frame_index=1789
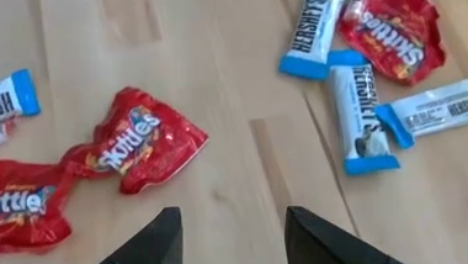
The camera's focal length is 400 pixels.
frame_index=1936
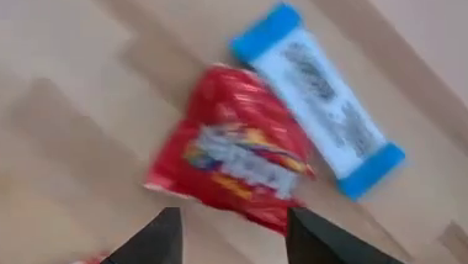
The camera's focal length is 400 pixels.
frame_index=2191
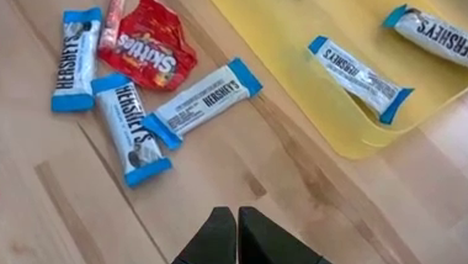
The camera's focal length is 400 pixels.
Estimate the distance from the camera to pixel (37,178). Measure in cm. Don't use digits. twenty-eight centimetres
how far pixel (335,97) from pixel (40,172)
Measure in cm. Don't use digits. twenty-one centimetres
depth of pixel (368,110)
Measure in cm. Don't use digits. thirty-two centimetres
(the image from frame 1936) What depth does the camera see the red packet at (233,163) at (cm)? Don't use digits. eighteen centimetres
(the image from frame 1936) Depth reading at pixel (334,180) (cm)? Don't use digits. twenty-one centimetres
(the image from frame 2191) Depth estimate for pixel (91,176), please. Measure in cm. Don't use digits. twenty-eight centimetres
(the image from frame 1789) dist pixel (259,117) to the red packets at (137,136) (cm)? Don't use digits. eight centimetres
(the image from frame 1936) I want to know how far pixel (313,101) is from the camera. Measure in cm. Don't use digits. nineteen centimetres
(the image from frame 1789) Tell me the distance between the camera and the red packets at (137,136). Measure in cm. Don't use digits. twenty-six centimetres
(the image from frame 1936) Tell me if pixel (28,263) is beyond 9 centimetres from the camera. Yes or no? yes
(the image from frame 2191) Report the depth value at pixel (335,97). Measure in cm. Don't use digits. twenty-seven centimetres
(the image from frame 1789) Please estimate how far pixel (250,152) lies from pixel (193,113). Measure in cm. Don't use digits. five centimetres
